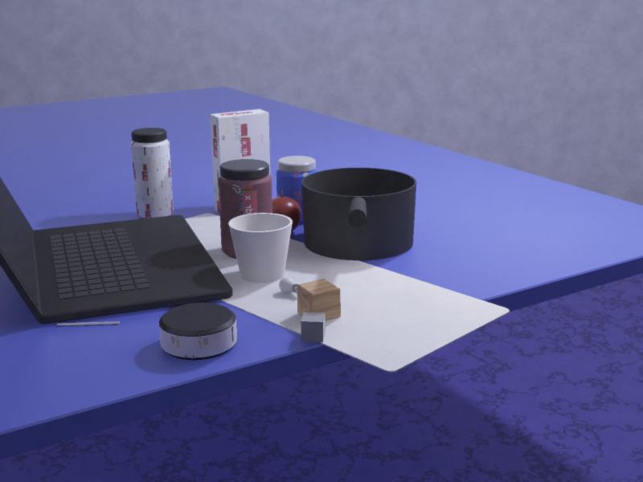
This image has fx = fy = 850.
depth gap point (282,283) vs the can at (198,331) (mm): 175
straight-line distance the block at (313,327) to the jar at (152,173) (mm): 537
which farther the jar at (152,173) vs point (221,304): jar at (152,173)
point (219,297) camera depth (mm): 1071
